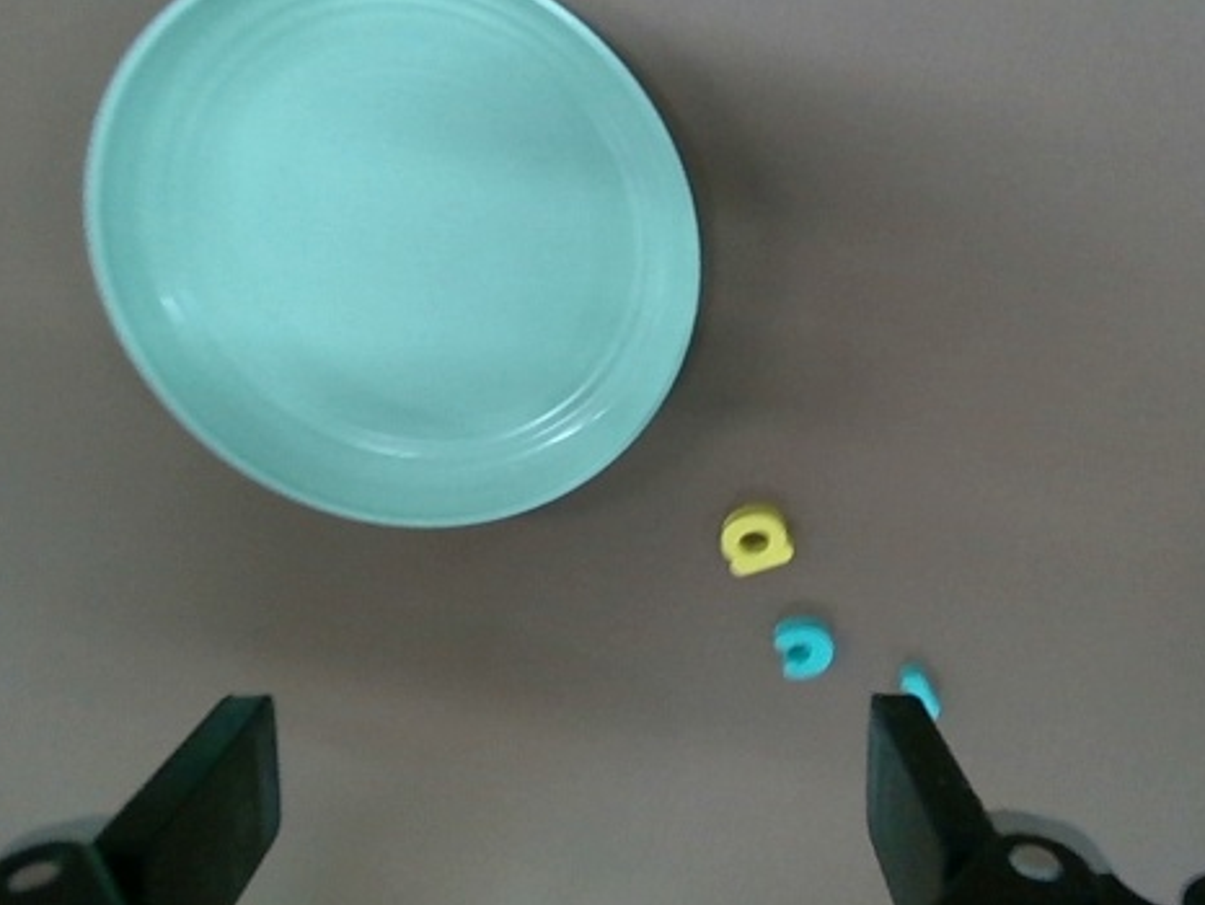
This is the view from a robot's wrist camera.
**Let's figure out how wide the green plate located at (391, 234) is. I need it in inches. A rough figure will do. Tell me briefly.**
8 inches

